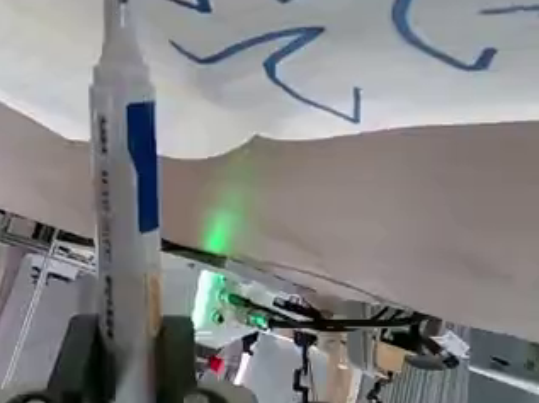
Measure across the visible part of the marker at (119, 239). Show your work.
True size ≈ 1.3 cm
Edge pixels: (98, 240), (159, 238)
Apparent size = √((159 − 98)² + (240 − 238)²) = 61 px
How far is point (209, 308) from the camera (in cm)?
85.0
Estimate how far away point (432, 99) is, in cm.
16.1
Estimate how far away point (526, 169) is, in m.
0.21
